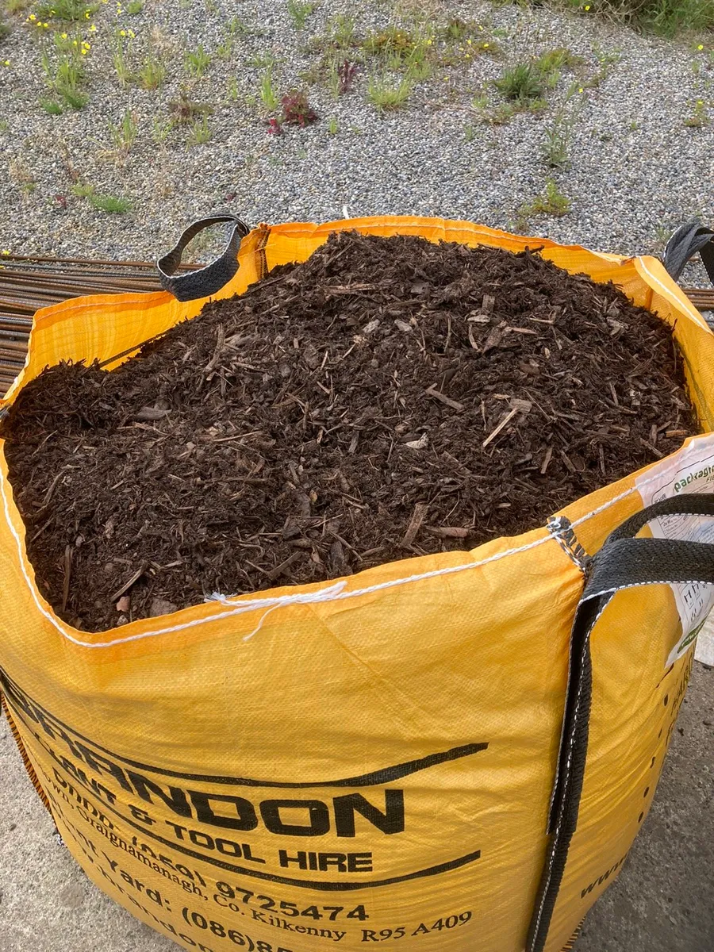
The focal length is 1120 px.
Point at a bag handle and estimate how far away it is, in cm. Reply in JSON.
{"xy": [210, 270], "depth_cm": 242.5}
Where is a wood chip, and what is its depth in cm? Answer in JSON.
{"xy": [67, 576], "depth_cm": 182.9}
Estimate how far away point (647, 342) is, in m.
2.143
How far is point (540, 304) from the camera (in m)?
2.141
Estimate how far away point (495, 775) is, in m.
1.729
